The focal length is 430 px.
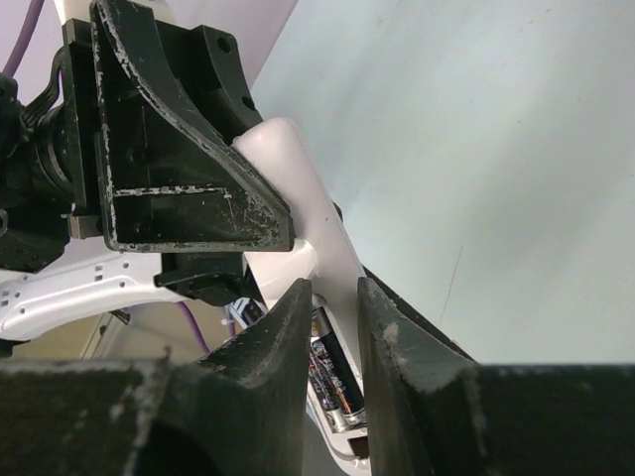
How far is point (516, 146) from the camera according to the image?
0.365 meters

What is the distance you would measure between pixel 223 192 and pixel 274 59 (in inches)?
20.72

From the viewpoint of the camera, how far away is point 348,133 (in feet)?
1.637

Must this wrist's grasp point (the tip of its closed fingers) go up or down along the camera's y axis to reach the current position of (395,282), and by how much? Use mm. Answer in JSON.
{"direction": "down", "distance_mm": 26}

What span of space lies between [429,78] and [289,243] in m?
0.361

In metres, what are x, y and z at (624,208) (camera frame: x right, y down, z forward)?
(0.226, -0.022, 0.302)

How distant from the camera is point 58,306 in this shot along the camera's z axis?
1.371 feet

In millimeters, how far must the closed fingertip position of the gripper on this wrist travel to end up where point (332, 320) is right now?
12

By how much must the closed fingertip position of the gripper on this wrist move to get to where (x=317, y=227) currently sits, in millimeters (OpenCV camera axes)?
(-6, -21, 6)

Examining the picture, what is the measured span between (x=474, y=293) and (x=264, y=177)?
267 mm

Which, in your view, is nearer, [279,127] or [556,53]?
[279,127]

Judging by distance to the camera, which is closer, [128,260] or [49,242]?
[49,242]

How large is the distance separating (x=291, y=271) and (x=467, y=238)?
263 mm

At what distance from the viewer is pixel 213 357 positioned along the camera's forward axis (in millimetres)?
80

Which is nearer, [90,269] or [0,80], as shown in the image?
[0,80]

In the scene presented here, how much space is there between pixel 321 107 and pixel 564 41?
0.901ft

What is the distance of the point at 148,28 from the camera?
0.176 metres

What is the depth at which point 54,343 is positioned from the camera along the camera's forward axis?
30.00 inches

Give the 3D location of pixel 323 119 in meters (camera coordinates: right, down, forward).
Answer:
(0.009, -0.147, 0.531)

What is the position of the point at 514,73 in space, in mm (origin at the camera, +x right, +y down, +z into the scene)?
(180, -150, 379)

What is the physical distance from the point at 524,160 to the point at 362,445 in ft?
0.977

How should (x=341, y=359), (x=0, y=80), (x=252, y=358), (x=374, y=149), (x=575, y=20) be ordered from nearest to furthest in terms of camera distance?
(x=252, y=358) → (x=341, y=359) → (x=0, y=80) → (x=575, y=20) → (x=374, y=149)

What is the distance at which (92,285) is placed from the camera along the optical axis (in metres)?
0.414

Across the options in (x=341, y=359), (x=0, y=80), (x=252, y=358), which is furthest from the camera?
(x=0, y=80)

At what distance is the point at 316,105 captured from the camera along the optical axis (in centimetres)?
54.5

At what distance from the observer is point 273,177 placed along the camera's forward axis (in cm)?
15.7

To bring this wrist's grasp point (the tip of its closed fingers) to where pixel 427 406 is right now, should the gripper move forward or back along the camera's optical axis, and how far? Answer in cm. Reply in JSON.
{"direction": "back", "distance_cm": 10.5}
